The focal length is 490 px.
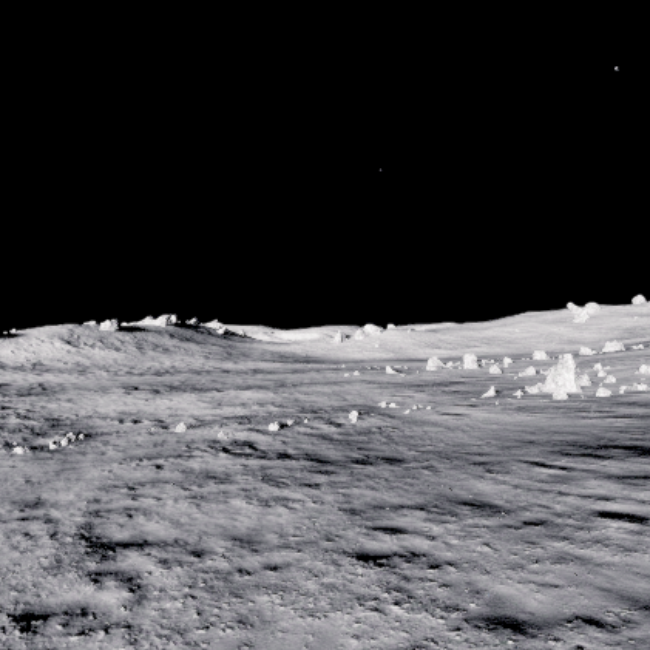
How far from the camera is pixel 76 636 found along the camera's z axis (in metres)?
5.78

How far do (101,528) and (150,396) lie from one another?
25564 millimetres

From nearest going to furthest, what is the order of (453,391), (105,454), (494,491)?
(494,491), (105,454), (453,391)

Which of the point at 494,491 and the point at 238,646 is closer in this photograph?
the point at 238,646

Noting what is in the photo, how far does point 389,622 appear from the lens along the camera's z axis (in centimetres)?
561

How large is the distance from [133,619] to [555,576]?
195 inches

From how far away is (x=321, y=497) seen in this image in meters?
10.3

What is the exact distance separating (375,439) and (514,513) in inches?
299

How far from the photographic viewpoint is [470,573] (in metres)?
6.62

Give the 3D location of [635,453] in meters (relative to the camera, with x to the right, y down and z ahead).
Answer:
(7.71, 3.13, 12.49)

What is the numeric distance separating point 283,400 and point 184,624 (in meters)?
22.7

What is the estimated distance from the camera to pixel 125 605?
6319mm

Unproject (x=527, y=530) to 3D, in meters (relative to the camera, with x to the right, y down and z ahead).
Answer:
(3.11, 3.09, 7.93)

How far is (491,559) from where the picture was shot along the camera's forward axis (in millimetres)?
6977

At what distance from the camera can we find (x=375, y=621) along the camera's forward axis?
5660 mm

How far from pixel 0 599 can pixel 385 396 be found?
2332cm

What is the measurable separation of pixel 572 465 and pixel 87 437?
17450 millimetres

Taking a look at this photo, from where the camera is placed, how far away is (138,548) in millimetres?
8190

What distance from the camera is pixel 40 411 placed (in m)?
28.3

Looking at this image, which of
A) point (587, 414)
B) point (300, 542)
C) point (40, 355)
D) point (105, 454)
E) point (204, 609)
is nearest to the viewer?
point (204, 609)

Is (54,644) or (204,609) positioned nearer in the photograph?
(54,644)

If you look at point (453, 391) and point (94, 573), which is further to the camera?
point (453, 391)

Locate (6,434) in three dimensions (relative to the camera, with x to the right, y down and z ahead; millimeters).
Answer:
(-13430, 4512, 22303)
